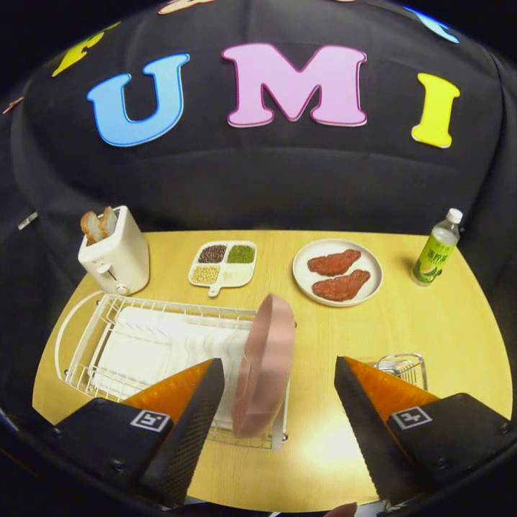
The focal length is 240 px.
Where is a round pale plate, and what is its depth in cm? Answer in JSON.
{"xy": [325, 246], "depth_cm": 58.5}
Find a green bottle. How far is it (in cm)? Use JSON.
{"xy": [444, 235], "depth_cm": 39.5}
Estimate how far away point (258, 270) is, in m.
0.555
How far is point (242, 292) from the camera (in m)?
0.504
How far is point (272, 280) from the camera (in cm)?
52.8
